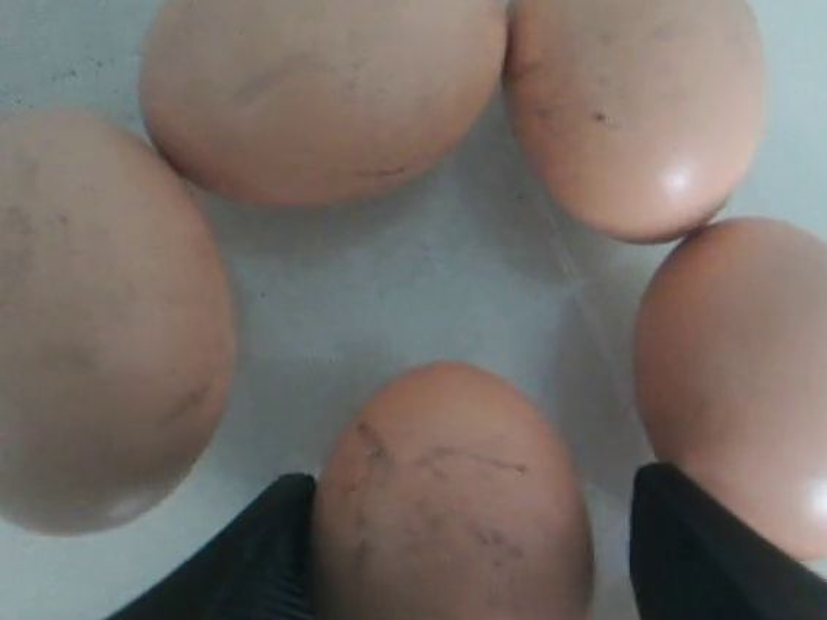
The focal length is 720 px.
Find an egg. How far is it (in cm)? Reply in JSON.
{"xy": [453, 554], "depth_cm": 9.2}
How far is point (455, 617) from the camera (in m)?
0.090
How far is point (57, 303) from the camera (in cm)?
8.6
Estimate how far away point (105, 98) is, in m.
0.132
